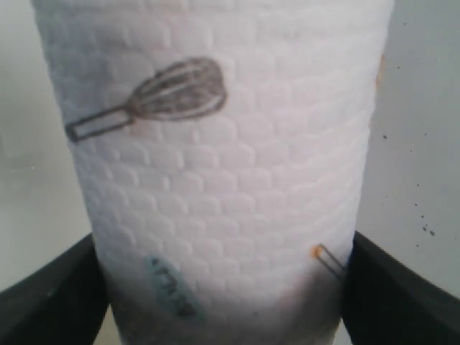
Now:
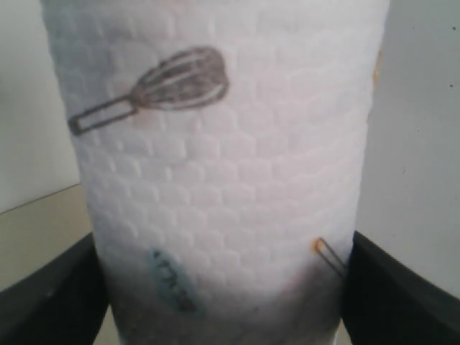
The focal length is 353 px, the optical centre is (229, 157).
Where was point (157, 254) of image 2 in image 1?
moved
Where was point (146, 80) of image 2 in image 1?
moved
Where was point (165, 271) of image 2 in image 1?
moved
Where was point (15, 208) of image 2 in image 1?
hidden
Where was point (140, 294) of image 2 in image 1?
moved
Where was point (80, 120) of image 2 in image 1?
moved
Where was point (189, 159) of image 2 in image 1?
moved
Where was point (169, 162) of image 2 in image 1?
moved
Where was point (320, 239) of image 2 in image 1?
moved
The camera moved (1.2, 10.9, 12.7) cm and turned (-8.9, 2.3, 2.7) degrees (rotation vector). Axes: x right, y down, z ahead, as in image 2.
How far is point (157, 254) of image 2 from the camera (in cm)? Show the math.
Match in image 1: it moved, so can't triangulate
Depth by eye ≈ 7.1 cm
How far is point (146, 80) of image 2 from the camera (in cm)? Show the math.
Match in image 1: it moved, so can't triangulate
Depth by eye ≈ 5.8 cm
